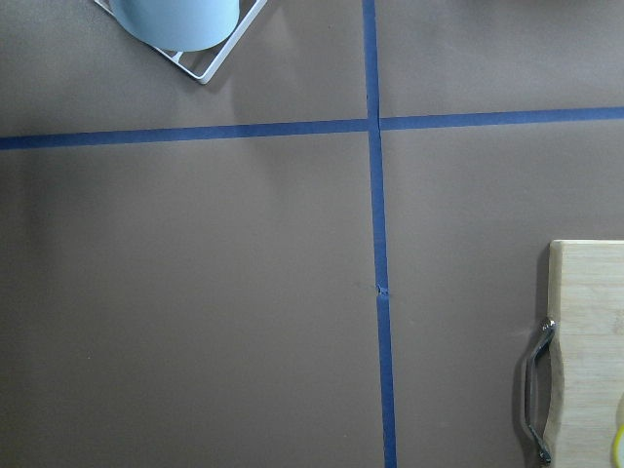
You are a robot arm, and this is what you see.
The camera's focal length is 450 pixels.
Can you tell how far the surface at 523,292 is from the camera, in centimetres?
That's 36.6 cm.
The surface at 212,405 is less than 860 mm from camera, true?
Yep.
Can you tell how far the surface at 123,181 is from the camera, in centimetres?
35.9 cm.
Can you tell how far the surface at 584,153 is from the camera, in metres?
Somewhere near 0.364 m.
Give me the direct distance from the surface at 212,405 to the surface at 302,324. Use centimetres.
Around 9.8 cm.
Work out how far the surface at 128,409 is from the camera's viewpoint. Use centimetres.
36.4 cm from the camera.
